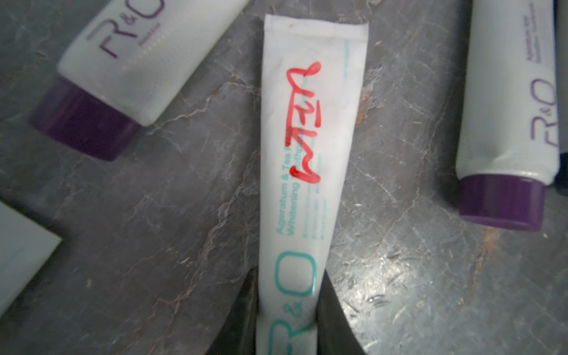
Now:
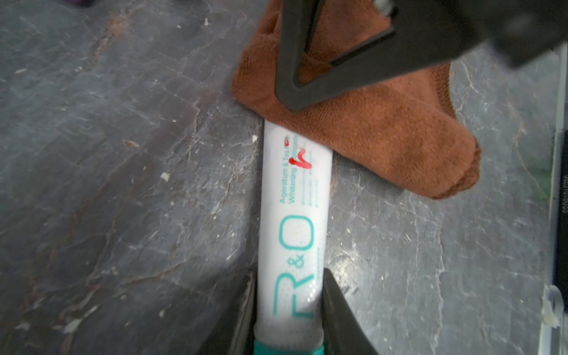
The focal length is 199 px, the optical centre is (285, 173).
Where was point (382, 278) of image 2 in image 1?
out of view
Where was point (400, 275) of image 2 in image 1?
out of view
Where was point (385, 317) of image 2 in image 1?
out of view
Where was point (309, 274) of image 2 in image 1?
moved
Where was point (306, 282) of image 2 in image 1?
moved
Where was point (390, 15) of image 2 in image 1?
out of view
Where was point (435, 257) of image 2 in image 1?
out of view
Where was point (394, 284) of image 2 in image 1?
out of view
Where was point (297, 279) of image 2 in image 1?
moved
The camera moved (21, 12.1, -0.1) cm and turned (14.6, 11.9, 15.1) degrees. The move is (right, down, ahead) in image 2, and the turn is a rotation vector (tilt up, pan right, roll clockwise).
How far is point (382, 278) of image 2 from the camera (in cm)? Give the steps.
Match in image 1: out of view, so can't triangulate
Depth: about 11.3 cm
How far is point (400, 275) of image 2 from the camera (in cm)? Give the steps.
Match in image 1: out of view, so can't triangulate
Depth: about 11.6 cm
